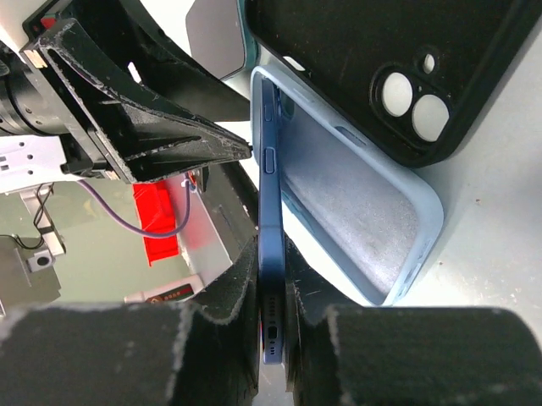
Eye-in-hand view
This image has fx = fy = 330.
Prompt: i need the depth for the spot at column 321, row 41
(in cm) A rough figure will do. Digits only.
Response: 16

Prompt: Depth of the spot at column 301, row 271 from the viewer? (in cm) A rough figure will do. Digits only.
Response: 10

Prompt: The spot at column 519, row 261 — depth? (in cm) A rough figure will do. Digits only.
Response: 10

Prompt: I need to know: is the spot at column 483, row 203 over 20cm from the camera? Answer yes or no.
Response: No.

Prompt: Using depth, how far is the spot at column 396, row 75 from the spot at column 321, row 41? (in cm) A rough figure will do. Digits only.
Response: 5

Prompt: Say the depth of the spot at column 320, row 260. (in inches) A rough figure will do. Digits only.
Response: 9

